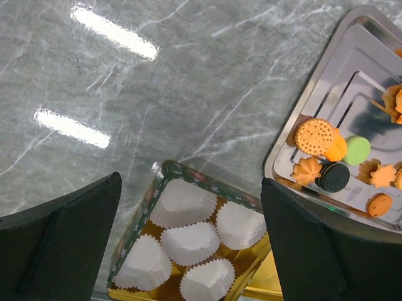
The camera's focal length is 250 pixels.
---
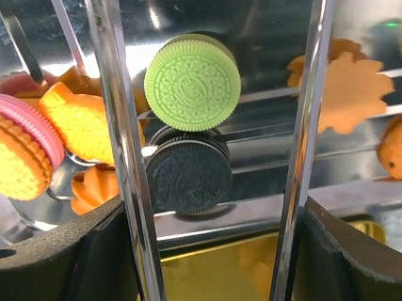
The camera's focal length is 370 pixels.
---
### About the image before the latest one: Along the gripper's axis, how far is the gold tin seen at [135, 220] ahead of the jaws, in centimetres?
4cm

